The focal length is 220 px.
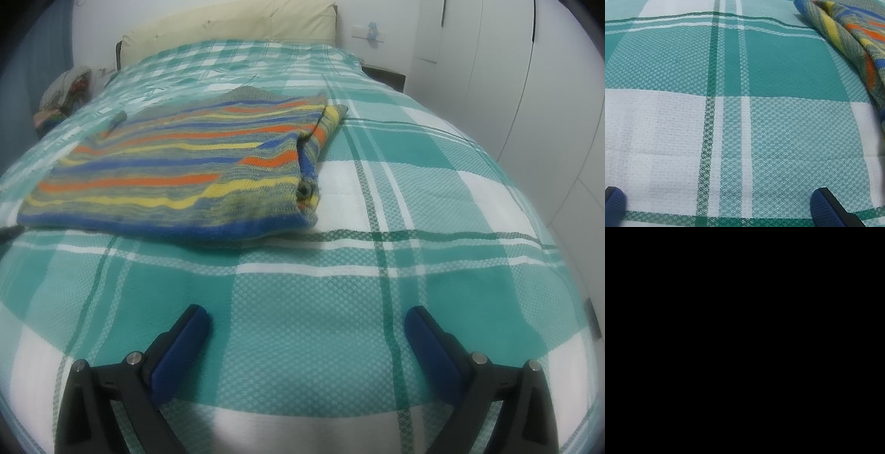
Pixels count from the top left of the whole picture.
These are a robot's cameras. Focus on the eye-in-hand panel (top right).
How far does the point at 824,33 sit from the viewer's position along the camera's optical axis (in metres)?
0.18

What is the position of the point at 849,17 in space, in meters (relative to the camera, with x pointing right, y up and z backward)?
(0.099, 0.089, -0.174)

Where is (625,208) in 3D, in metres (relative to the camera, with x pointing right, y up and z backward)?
(-0.051, -0.041, -0.079)

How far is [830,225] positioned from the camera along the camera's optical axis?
0.08 meters

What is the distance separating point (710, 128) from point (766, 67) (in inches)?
2.44

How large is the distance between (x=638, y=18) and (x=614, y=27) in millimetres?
24

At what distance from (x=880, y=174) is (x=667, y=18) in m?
0.21

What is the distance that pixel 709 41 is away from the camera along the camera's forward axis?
159mm

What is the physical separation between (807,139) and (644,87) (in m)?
0.10

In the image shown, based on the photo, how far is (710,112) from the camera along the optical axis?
11.7cm

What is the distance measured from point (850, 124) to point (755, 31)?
106 mm

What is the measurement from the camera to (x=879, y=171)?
0.10 meters

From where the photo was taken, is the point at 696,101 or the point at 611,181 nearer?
the point at 611,181

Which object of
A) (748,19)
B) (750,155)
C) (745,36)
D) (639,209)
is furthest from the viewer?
(748,19)

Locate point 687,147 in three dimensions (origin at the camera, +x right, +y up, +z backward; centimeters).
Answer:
(-2.7, -1.7, -10.2)

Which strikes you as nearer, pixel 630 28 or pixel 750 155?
pixel 750 155

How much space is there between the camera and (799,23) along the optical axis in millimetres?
195

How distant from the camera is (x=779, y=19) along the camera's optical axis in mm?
196

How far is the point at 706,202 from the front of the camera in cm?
8.6

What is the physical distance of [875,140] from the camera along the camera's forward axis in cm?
11.7

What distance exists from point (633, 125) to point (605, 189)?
0.04m

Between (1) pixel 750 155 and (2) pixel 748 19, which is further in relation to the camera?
(2) pixel 748 19

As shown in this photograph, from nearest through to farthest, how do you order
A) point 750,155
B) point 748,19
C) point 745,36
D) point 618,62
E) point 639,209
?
point 639,209
point 750,155
point 618,62
point 745,36
point 748,19
